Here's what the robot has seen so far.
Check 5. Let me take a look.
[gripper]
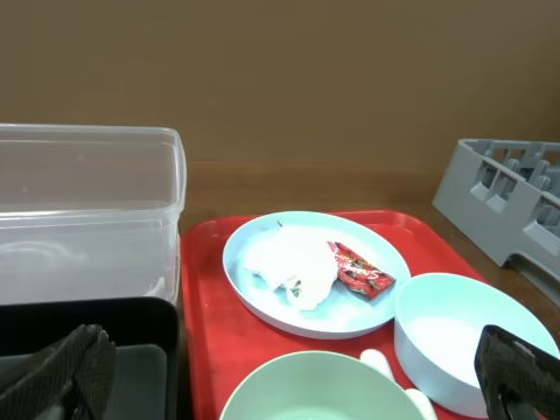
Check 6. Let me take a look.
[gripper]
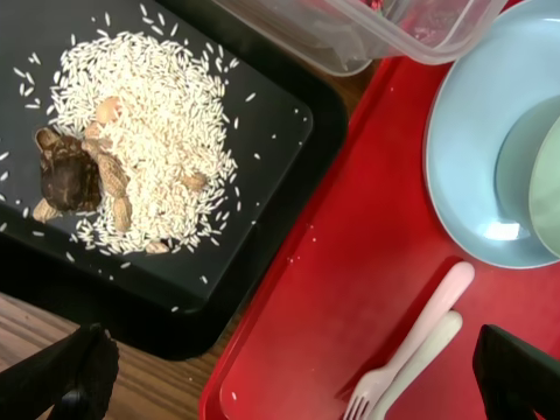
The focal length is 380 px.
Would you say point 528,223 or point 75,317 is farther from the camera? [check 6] Probably point 528,223.
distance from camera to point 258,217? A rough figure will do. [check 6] I'd estimate 254 mm.
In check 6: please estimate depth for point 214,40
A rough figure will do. 221 mm, roughly.
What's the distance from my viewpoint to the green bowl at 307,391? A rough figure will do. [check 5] Maybe 252 mm.
